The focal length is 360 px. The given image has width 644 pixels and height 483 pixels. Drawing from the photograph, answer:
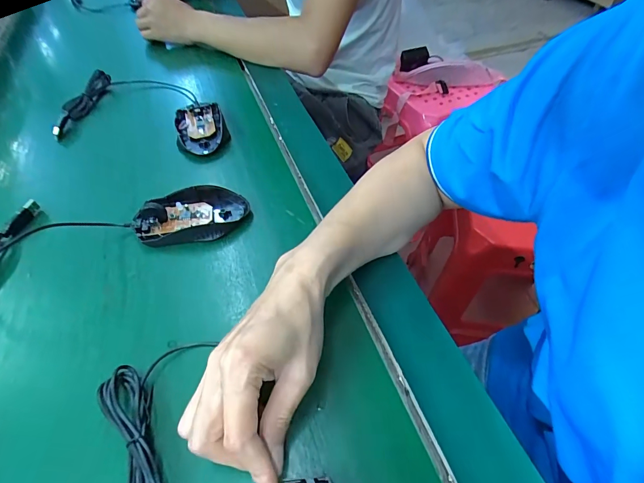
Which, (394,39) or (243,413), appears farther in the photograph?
(394,39)

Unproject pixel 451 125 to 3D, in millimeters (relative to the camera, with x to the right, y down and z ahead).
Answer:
(111, -99, 308)

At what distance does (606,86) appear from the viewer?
0.191 meters

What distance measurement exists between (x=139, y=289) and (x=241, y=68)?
43.5 cm

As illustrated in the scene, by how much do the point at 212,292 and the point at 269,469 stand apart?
0.159 meters

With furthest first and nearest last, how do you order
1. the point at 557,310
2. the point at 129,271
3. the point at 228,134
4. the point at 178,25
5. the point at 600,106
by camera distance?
the point at 178,25
the point at 228,134
the point at 129,271
the point at 557,310
the point at 600,106

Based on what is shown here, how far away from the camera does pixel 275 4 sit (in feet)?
3.225

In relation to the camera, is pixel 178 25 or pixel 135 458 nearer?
pixel 135 458

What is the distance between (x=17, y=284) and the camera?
340 mm

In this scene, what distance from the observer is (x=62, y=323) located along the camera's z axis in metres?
0.318

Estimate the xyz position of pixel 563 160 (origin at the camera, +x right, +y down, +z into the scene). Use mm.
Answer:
(148, -50, 220)

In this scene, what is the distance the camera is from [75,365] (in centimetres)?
29.4

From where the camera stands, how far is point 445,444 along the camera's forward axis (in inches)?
9.52

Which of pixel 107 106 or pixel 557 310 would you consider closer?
pixel 557 310

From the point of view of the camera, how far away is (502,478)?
8.88 inches

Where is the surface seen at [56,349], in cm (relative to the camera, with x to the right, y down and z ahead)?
(-22.4, 9.1, 30.3)

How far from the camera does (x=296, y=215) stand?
1.265ft

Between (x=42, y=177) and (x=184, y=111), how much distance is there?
19.6cm

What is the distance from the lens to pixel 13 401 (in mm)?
279

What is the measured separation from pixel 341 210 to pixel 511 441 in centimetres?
20.3

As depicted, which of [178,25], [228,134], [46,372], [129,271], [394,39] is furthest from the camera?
[394,39]

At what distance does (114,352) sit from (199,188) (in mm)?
177

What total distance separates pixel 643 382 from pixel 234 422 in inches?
8.21
